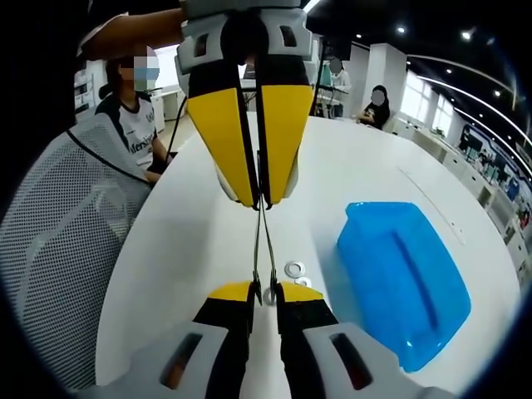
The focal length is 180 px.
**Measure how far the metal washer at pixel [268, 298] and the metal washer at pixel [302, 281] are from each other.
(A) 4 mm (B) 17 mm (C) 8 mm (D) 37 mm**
D

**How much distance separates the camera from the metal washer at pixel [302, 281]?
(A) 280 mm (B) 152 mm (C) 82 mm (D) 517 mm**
B

